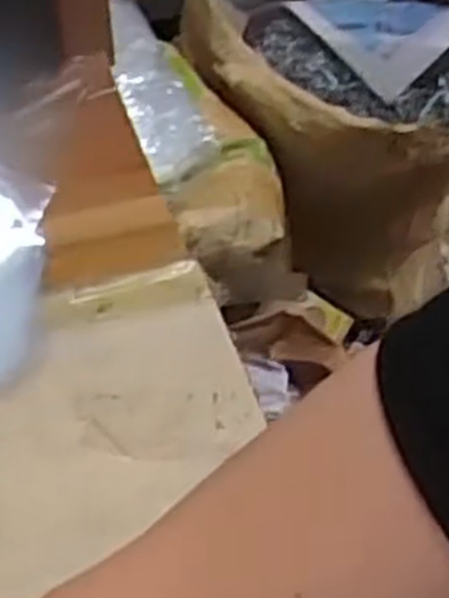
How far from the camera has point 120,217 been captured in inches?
21.09

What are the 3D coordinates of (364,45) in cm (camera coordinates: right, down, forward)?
(12.2, -22.0, 87.7)

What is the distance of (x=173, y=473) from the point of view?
0.431 metres

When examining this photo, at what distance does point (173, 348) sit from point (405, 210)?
514 millimetres

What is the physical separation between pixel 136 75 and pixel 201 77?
3.13 inches

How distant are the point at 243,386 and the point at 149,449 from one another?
0.053 metres

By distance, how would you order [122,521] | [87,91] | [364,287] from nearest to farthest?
1. [122,521]
2. [87,91]
3. [364,287]

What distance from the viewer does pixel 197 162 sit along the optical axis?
2.615 ft

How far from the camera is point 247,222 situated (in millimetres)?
794

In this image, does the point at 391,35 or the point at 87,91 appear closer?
the point at 87,91

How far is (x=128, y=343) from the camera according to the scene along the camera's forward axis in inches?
18.75

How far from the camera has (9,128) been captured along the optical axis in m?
0.568

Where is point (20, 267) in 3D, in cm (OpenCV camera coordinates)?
(-10.5, -1.6, 50.4)

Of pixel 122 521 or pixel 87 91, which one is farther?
pixel 87 91

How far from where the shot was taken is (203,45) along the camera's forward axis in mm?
859

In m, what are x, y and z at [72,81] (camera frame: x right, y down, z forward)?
(-0.093, -0.133, 0.605)

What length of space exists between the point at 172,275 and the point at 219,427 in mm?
95

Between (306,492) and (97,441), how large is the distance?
20.1 centimetres

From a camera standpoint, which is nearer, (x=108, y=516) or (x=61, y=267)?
(x=108, y=516)

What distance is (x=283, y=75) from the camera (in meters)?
0.882

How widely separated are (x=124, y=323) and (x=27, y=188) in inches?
4.40

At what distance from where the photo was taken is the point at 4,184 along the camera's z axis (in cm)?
54.1

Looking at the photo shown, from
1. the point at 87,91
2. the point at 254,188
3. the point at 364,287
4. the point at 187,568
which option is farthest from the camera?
the point at 364,287
